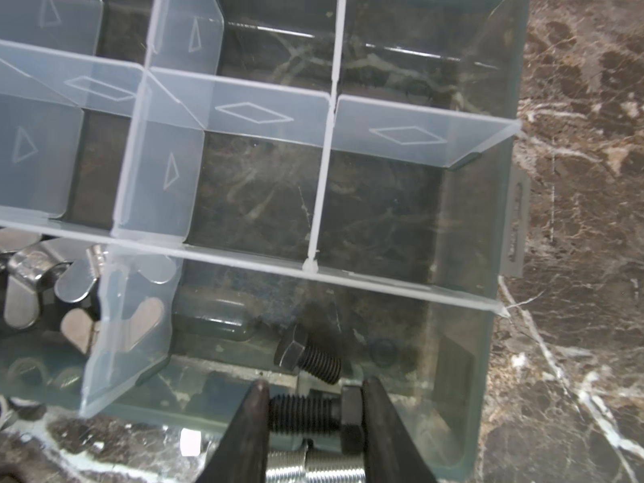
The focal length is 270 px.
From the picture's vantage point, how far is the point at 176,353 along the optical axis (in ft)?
0.501

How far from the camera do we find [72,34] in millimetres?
142

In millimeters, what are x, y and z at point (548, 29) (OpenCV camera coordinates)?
(136, -120, 165)

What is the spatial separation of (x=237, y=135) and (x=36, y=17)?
3.92 inches

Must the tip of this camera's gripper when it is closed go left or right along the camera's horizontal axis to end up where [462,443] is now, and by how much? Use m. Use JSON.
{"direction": "right", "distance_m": 0.060}

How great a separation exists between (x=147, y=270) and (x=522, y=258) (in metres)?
0.165

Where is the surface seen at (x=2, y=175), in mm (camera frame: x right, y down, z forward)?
(-145, -28, 120)

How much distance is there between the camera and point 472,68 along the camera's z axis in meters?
0.158

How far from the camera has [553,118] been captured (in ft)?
0.533

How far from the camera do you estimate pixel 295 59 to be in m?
0.160

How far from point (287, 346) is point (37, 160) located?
0.154 m

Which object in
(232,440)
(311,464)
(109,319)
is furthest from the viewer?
(311,464)

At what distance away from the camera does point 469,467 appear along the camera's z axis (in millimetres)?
108

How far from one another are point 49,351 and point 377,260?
18.6 centimetres

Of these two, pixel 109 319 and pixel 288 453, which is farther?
pixel 288 453

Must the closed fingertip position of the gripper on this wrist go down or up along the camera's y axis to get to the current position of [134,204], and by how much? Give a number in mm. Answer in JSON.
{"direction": "up", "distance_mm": 63}

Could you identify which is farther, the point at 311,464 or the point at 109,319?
the point at 311,464

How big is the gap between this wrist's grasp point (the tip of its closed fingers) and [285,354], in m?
0.039

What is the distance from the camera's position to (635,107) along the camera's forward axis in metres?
0.163

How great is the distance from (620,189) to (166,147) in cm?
24.8

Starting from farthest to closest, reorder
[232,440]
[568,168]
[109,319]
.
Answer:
1. [568,168]
2. [109,319]
3. [232,440]

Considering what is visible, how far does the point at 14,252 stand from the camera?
147 mm

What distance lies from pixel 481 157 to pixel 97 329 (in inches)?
8.08

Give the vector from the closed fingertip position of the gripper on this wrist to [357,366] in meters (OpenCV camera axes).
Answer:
(0.023, 0.016, 0.060)

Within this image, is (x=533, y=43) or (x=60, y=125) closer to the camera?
(x=60, y=125)

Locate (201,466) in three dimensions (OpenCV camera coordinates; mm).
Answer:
(-68, 119, 153)

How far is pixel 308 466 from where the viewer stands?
0.140 m
